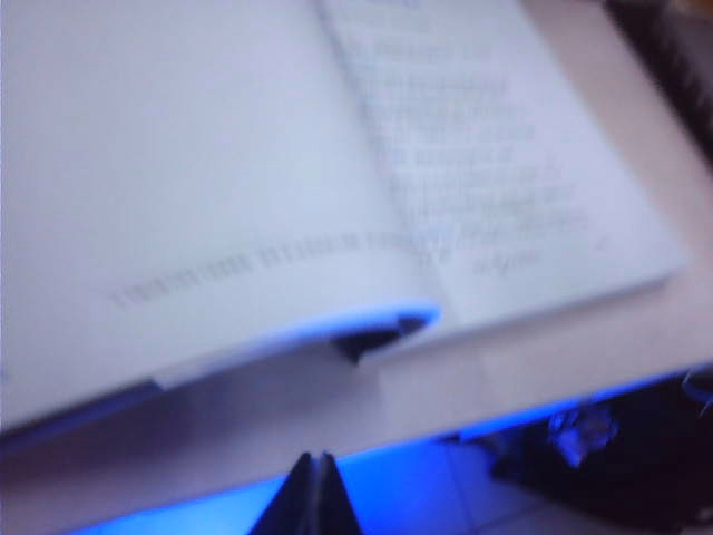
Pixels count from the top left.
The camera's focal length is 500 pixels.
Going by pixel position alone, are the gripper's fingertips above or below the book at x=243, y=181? below
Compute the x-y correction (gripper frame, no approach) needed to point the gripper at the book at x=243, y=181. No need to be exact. left 0.03 metres; up 0.03 metres
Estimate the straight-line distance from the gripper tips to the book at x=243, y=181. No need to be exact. 0.08 metres
